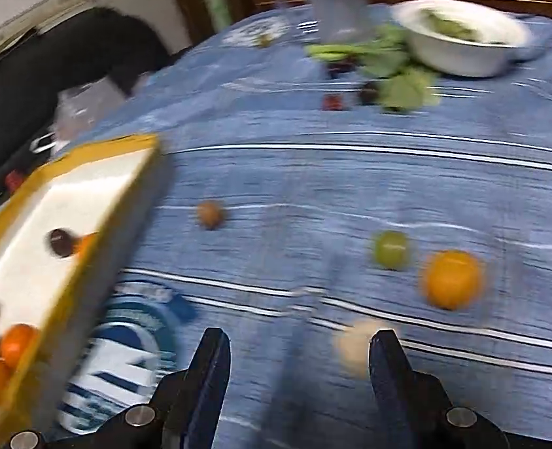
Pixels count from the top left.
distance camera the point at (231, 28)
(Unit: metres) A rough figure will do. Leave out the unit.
0.69
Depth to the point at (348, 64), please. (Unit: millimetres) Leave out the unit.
440
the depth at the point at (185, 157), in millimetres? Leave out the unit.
383
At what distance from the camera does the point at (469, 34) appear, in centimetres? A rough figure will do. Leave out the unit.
37
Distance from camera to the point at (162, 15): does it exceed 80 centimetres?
Yes
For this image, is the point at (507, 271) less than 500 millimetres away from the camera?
Yes
